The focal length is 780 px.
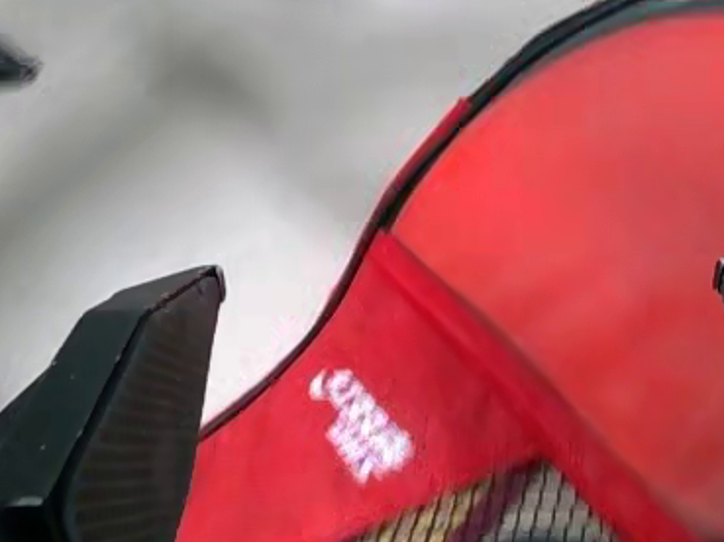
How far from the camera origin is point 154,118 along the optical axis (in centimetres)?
34.5

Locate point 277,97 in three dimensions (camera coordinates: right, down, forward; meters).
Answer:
(-0.035, -0.073, 0.323)

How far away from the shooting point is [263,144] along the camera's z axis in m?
0.31

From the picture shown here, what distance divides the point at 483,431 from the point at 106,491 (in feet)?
0.44

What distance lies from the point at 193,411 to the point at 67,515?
3.0 cm

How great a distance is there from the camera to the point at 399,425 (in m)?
0.20

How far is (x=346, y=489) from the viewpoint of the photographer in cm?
19.8

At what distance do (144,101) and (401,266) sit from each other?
19.1cm

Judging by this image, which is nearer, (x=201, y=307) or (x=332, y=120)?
(x=201, y=307)

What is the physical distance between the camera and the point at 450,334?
0.667ft

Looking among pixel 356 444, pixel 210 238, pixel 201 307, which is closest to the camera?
pixel 201 307

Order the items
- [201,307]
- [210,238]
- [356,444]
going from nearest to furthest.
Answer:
[201,307], [356,444], [210,238]

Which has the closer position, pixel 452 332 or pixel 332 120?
pixel 452 332

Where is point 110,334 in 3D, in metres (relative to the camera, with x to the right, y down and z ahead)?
(-0.024, 0.006, 0.076)

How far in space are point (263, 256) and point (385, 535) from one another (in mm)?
125

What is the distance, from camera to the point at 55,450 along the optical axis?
0.209 ft

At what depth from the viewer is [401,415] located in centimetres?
20.1

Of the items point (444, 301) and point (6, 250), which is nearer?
point (444, 301)

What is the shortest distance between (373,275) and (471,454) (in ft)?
0.19

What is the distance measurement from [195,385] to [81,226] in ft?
0.85

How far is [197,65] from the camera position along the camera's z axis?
1.153 feet

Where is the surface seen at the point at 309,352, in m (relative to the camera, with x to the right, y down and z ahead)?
(-0.015, 0.023, 0.221)

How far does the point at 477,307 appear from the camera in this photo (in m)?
0.20
